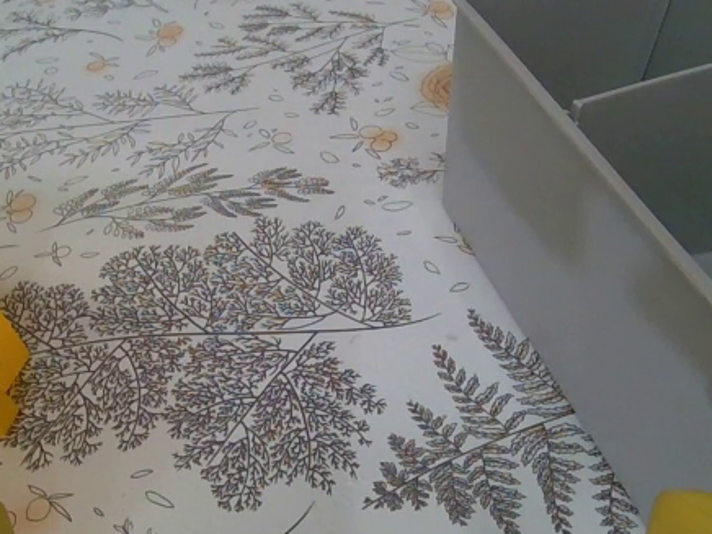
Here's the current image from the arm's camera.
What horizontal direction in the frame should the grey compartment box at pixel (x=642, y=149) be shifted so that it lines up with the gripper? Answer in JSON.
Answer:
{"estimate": "left"}
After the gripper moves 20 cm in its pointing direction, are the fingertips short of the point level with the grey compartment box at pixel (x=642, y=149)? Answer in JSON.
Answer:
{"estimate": false}
